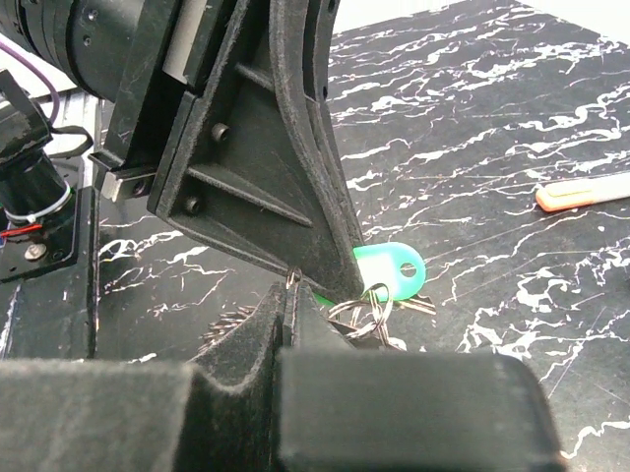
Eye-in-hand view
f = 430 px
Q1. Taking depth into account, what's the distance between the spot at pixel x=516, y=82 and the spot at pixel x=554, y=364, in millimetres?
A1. approx 392 mm

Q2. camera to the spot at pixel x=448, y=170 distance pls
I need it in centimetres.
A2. Looks like 42.7 cm.

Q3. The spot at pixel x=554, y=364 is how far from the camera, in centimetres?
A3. Roughly 27.5 cm from the viewpoint.

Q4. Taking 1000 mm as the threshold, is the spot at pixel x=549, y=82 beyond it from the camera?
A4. no

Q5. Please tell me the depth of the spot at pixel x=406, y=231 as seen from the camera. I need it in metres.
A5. About 0.373 m from the camera.

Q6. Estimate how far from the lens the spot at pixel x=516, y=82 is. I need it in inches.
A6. The spot at pixel x=516, y=82 sits about 21.1 in away.

